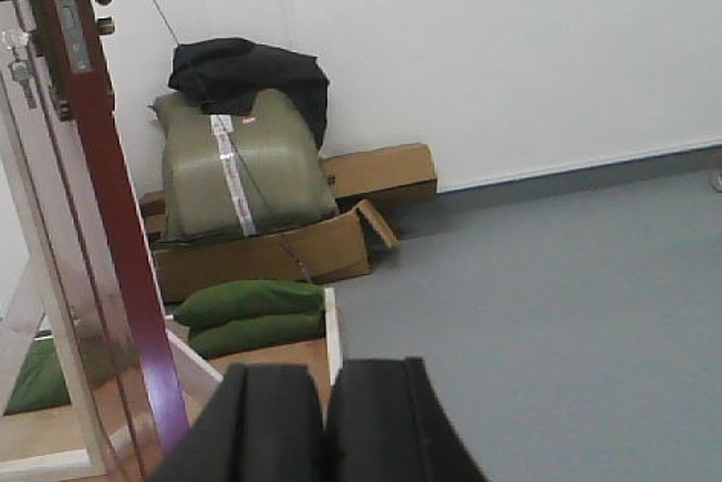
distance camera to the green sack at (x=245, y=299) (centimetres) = 225.0
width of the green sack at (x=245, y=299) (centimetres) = 11.0
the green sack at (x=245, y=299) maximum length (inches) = 17.1
